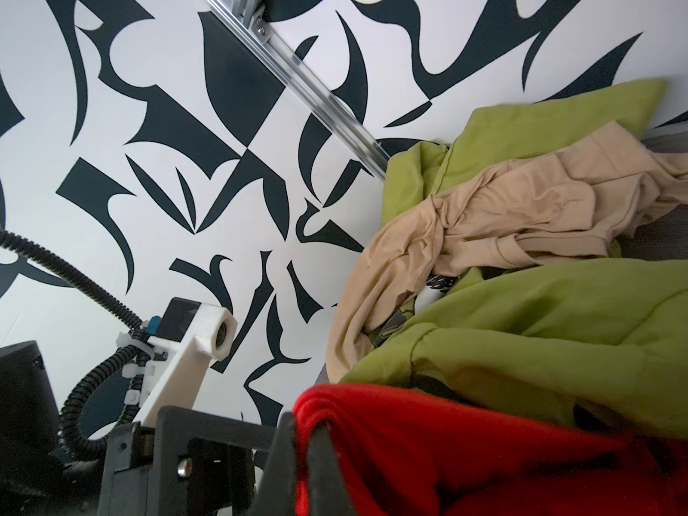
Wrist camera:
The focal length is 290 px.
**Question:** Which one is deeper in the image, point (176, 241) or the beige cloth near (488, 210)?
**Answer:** point (176, 241)

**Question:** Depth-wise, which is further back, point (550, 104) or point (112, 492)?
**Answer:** point (550, 104)

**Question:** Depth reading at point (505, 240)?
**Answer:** 27.6 cm

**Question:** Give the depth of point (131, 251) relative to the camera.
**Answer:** 39.2 cm

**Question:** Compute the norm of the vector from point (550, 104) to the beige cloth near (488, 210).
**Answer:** 12.7 cm

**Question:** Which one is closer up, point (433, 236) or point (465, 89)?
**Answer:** point (433, 236)

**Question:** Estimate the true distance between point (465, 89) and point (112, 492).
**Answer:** 48.9 cm

